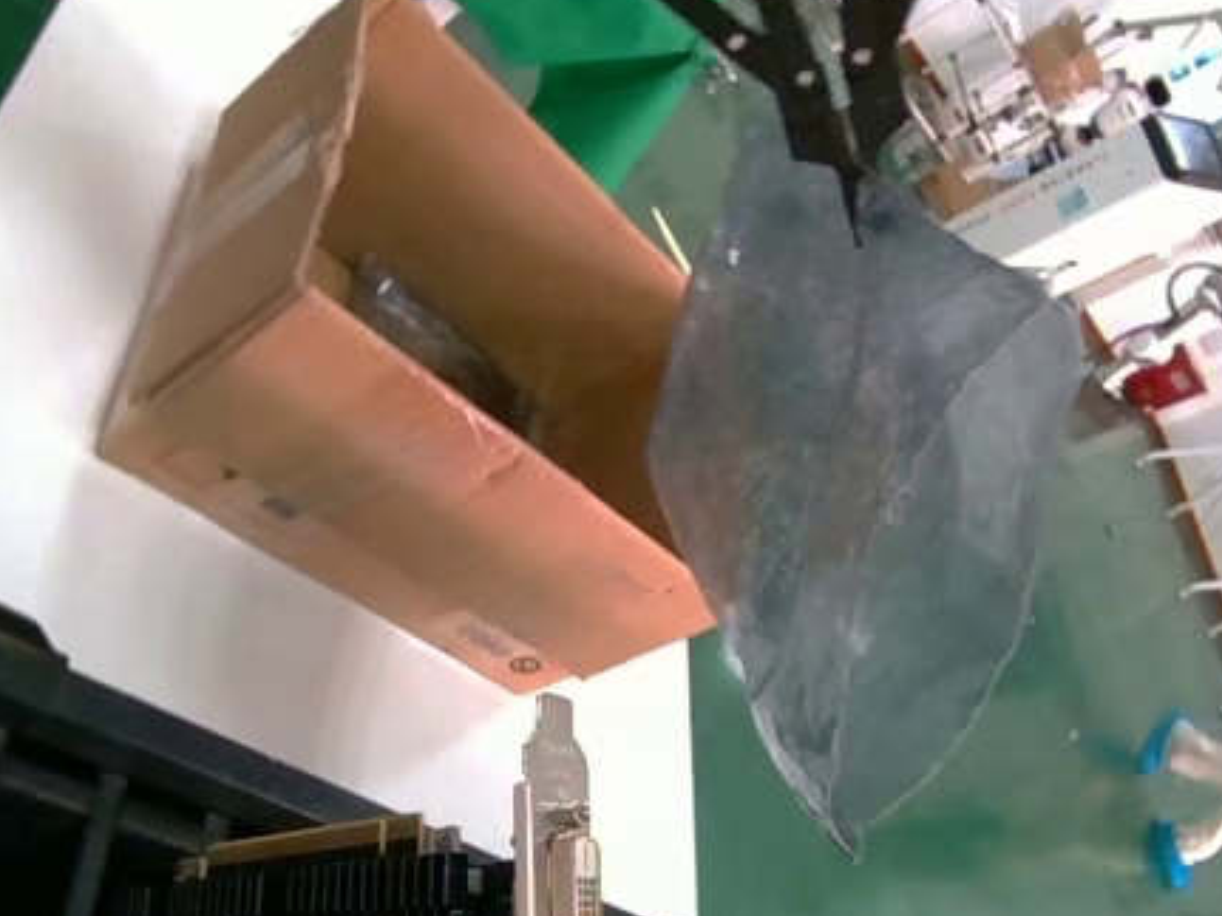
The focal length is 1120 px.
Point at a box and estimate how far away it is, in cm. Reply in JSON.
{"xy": [511, 548], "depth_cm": 57.9}
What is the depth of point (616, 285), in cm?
73.6
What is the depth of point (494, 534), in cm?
57.0
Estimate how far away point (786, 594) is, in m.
0.314
